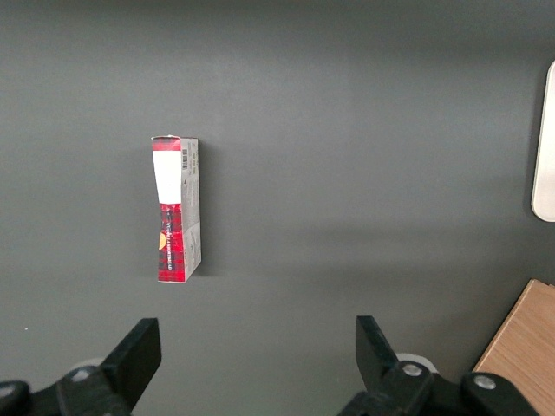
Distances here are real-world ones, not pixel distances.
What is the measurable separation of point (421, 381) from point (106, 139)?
55.4cm

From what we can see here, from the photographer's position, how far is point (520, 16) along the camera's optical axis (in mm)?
493

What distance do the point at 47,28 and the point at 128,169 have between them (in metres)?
0.230

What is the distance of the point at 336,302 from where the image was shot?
22.93 inches

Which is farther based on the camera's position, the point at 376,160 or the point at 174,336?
the point at 174,336

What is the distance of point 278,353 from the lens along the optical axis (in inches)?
23.65

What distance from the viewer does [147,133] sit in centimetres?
52.7

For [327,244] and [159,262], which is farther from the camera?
[327,244]

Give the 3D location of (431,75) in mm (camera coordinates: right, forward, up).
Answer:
(229, 506, 207)

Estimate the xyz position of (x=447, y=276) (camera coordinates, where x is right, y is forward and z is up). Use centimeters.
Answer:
(28.5, 57.1, -10.8)

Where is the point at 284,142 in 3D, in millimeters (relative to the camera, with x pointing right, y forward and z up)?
(8, 527, 110)

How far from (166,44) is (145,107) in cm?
9.7

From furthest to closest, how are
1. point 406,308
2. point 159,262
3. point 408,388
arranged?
point 406,308, point 159,262, point 408,388

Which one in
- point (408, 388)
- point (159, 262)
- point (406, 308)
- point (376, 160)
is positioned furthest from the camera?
point (406, 308)

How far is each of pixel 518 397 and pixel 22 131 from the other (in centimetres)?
65.6

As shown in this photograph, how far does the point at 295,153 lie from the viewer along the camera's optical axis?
530mm

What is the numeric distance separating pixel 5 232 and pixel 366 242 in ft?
1.889

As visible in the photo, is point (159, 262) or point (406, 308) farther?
point (406, 308)

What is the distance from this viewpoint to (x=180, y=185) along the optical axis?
0.447 meters

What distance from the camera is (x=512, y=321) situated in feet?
1.848

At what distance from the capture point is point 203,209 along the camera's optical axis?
546 mm

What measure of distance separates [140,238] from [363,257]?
374 mm

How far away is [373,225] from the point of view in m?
0.553
